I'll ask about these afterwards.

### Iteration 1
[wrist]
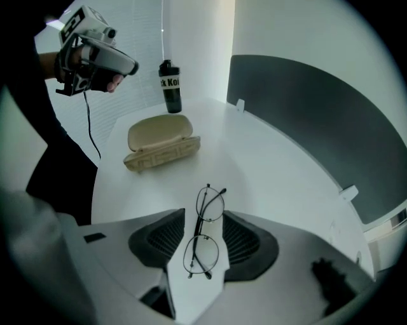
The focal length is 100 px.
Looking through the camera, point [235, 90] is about 37.5 centimeters away.
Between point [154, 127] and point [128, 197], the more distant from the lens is point [154, 127].
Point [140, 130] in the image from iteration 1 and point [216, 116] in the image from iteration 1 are 27.9 centimeters apart.
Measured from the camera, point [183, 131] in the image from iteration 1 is 24.4 centimeters away.

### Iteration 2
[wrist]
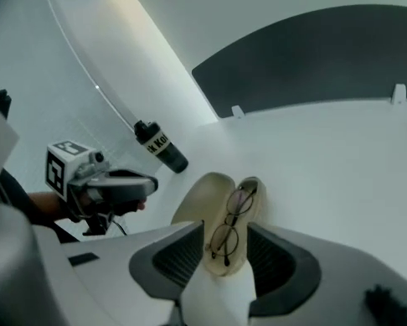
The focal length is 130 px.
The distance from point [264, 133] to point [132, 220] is 55.6 centimeters.
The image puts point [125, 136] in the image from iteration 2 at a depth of 55.7 centimeters.
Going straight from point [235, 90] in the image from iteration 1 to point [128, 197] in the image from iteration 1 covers 54.8 centimeters.
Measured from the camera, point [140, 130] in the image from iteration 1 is 20.8 centimeters away.
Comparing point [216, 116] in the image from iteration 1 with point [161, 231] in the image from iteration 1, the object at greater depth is point [216, 116] in the image from iteration 1.
